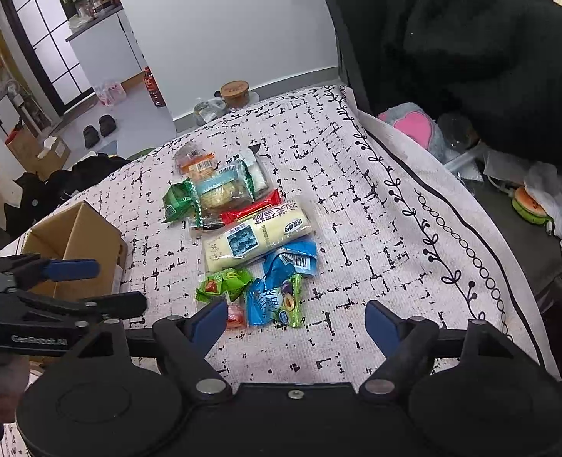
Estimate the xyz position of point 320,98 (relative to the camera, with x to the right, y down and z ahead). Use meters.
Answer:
(0.061, -0.209, 0.427)

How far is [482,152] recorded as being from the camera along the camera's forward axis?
1.041 ft

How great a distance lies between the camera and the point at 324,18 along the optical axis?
3.773 ft

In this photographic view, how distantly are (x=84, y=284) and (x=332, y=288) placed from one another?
27.1cm

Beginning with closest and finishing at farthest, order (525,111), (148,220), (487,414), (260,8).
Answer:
(487,414)
(525,111)
(148,220)
(260,8)

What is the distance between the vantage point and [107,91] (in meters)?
1.891

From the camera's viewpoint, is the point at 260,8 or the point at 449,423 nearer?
the point at 449,423

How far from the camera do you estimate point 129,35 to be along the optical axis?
1.753m

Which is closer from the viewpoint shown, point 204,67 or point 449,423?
point 449,423

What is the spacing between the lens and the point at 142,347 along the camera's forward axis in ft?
0.268

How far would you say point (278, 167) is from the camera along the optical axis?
375 millimetres

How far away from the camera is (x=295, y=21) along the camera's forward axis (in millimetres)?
1138

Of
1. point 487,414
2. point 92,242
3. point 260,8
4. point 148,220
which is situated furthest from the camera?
point 260,8

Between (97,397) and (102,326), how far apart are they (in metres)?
0.040

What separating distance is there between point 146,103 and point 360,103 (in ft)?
6.220

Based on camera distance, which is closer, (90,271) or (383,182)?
(90,271)

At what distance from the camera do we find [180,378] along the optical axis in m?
0.059

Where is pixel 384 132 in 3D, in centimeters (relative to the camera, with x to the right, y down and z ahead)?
(13.3, -12.5, 34.2)

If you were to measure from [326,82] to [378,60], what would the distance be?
123.1 centimetres

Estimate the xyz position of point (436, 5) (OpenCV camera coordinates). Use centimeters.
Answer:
(17.3, -25.8, 21.8)

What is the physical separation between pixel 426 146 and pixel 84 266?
397 millimetres

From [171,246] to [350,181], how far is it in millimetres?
235

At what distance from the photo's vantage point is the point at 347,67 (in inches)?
14.16
